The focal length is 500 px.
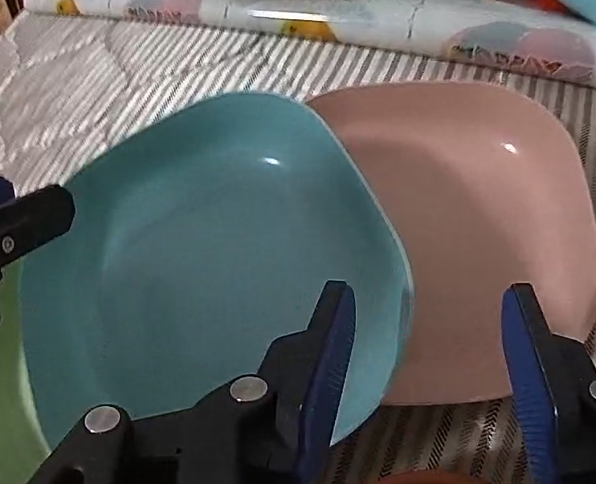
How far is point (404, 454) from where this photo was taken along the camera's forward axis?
0.173 metres

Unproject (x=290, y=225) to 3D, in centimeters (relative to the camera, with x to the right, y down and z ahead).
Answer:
(-0.3, -0.6, 19.1)

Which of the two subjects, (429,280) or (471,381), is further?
(429,280)

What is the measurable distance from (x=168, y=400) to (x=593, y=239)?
169mm

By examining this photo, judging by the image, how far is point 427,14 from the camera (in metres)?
0.239

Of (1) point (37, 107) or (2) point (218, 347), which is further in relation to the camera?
(1) point (37, 107)

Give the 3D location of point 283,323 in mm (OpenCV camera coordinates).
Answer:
(-6, 29, 180)

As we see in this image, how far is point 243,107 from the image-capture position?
193 mm

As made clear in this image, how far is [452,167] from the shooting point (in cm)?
22.3

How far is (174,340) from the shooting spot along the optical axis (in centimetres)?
18.8

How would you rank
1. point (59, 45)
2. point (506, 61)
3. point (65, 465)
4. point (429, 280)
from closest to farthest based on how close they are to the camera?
point (65, 465) → point (429, 280) → point (506, 61) → point (59, 45)

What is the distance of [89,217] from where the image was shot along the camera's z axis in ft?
0.669

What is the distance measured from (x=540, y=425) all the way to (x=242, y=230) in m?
0.142

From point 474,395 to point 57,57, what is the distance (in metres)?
0.386

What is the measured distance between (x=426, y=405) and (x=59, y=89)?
12.91 inches

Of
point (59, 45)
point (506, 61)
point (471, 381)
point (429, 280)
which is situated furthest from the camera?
point (59, 45)

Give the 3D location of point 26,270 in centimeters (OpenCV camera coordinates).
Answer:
(-11.1, 1.5, 17.9)

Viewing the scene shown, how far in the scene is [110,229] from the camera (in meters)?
0.208

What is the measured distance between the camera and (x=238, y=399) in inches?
3.23

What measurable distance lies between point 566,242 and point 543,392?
0.423 feet

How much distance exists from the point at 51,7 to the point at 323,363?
0.442 meters

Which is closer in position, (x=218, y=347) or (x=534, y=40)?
(x=218, y=347)

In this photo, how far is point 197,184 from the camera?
0.207 meters
